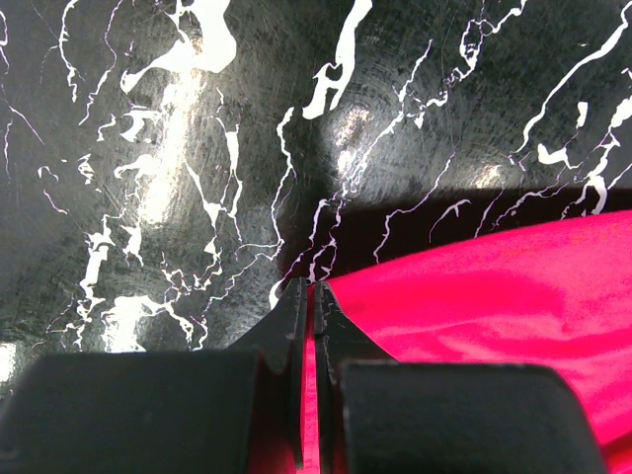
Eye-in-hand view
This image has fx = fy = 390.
### Depth of the spot at (505, 332) from the viewer?
7.6 in.

### Depth reading at the spot at (60, 209)?
6.9 in.

### Please give distance of the spot at (412, 264) from the spot at (335, 189).
1.9 in.

### How far is the spot at (99, 228) from where the picture was taken?
7.1 in.

### distance camera the spot at (561, 29)
6.0 in.

### Please report the distance between the lens and the spot at (412, 264).
6.8 in.

### Tell me how far into the scene the spot at (335, 189) sits, measured from the camera.
7.0 in.

### Any idea how far the spot at (99, 228) is from the spot at (505, 332)?
8.1 in.

